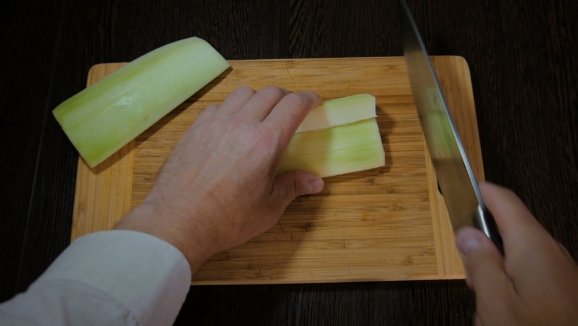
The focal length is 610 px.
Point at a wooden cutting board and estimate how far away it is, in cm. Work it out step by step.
Location: (334, 216)
Opposite edges: (78, 184), (481, 178)
Span in pixels = √((481 − 78)² + (184 − 178)²) = 403 px
Actual span ≈ 35.3 cm
Distance from the camera = focal length × actual span / span in pixels = 610 × 35.3 / 403 = 53.4 cm
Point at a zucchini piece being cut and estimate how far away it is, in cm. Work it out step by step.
Location: (137, 96)
Opposite edges: (69, 137), (214, 49)
Span in pixels = √((214 − 69)² + (137 − 49)²) = 170 px
Actual span ≈ 15.1 cm
Distance from the camera = focal length × actual span / span in pixels = 610 × 15.1 / 170 = 54.2 cm
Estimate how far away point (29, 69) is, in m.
0.625
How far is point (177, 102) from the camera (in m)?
0.553
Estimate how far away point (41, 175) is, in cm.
57.9
